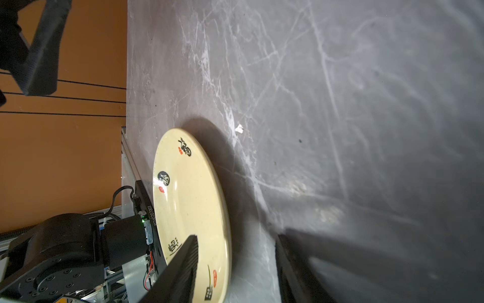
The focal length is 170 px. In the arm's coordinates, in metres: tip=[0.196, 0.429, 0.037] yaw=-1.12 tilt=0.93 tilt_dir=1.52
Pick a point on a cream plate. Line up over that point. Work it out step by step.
Cream plate: at (190, 208)
Spot straight below the gripper: (260, 229)
Gap right in the image ≈ -0.095 m
Gap up in the image ≈ -0.016 m (as if seen from straight overhead; perspective puts the point's pixel above the landing spot)
Image right, in the arm's axes = (cos(yaw), sin(yaw)) = (cos(-1.12), sin(-1.12)) = (0.436, -0.900)
Image up, in the arm's axes = (-sin(yaw), cos(yaw)) = (0.900, 0.436)
Move = gap right × image right + gap up × image up = -0.095 × (0.436, -0.900) + (-0.016) × (0.900, 0.436) = (-0.056, 0.079) m
Goal = tip + move = (0.196, 0.429) + (-0.056, 0.079) = (0.140, 0.508) m
Distance to move = √((-0.056)² + 0.079²) = 0.097 m
Lined up before the move (within 0.02 m)? 0.097 ≥ 0.02, so no
